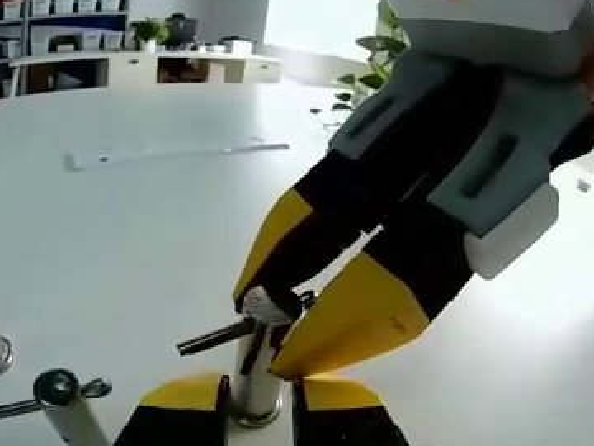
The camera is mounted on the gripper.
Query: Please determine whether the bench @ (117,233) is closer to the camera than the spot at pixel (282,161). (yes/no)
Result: Yes.
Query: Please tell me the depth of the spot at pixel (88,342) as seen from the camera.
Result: It's about 14.6 centimeters away.
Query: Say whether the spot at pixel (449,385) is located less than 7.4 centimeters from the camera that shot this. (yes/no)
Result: No.
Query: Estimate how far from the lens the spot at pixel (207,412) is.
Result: Its depth is about 7.8 centimeters.
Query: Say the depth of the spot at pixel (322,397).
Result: I'd say 9.0 centimeters.
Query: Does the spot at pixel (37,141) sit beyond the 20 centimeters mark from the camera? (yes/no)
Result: Yes.
